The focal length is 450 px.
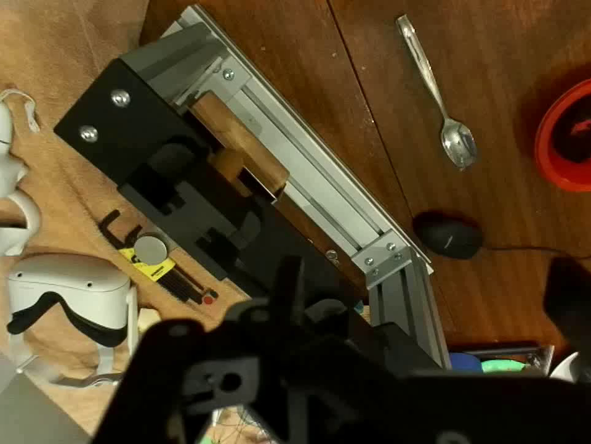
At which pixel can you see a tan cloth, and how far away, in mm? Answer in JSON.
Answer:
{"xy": [82, 37], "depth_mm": 568}

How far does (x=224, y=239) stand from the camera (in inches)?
14.11

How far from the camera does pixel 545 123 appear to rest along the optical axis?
20.45 inches

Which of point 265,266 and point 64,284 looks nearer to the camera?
point 265,266

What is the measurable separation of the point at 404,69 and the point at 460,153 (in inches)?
5.17

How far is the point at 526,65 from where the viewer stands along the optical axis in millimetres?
535

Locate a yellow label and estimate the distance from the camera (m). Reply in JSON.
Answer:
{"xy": [156, 269], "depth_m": 0.707}

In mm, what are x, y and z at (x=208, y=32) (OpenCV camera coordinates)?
(-96, -212, 518)

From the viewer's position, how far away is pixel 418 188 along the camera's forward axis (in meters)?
0.631

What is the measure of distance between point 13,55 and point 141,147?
36.6cm

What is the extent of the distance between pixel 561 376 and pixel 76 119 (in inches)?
31.45

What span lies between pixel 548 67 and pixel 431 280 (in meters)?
0.344

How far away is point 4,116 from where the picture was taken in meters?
0.610

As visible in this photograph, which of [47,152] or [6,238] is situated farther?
[6,238]

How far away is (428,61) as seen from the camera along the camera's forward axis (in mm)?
546

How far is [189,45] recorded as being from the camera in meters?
0.448

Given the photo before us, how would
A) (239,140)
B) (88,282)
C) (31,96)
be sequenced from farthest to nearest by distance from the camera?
(88,282)
(31,96)
(239,140)

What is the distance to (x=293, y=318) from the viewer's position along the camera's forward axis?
12.4 cm

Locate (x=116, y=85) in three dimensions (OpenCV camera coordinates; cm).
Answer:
(-12.3, -9.5, 32.8)
